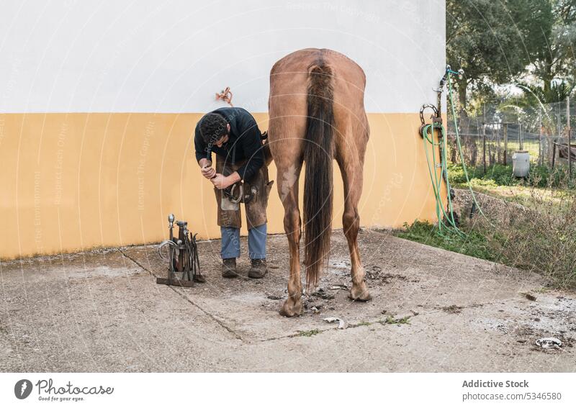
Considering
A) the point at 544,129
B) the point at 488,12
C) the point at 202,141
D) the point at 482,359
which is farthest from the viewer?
the point at 488,12

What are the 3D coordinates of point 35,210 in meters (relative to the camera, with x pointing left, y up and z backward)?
(2.29, -0.06, -5.05)

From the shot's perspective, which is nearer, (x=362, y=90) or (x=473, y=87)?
(x=362, y=90)

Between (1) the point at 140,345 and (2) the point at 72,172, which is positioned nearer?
(1) the point at 140,345

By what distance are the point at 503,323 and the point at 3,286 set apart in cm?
361

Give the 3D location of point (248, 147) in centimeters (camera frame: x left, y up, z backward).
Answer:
(30, 43, -426)

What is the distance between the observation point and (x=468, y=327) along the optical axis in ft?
11.0

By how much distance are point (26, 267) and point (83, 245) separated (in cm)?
61

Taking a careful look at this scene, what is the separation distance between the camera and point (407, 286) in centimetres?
431

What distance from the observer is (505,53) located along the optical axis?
16.6m

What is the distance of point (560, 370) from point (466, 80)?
50.4 ft

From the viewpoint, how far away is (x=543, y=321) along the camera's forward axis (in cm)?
350

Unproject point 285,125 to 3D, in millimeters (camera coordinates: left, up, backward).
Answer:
(16, 507, -3598)

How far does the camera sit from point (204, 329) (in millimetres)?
3328

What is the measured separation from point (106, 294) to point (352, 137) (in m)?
2.11

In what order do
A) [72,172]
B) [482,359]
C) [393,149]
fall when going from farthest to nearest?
[393,149]
[72,172]
[482,359]

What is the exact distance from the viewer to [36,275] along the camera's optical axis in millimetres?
4527

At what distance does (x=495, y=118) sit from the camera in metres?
14.1

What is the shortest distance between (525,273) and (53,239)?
4.17 m

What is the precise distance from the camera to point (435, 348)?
9.97 ft

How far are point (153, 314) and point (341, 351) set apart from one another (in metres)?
1.32

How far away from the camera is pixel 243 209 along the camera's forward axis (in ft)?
18.3
